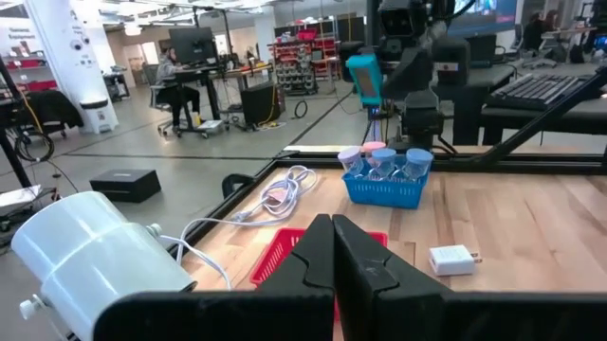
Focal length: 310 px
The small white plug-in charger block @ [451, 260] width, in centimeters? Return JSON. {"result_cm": 5.4}
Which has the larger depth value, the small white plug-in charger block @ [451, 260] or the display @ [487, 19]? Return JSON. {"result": "display"}
